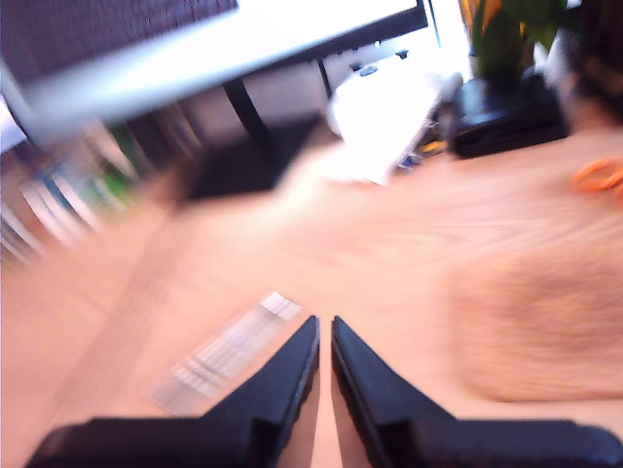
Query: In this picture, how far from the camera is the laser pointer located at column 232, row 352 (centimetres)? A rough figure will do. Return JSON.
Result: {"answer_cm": 33}
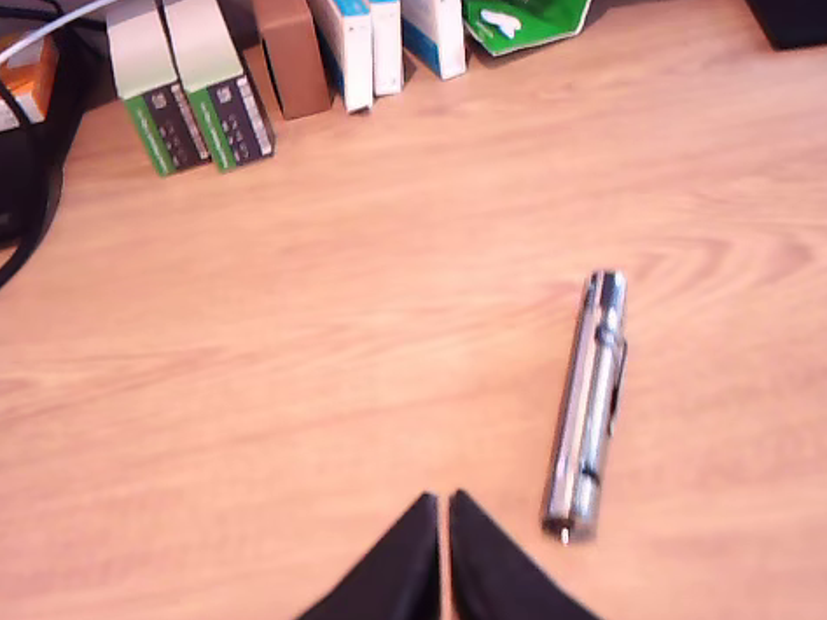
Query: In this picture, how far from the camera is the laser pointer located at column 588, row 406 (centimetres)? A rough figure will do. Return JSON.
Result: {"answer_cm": 26}
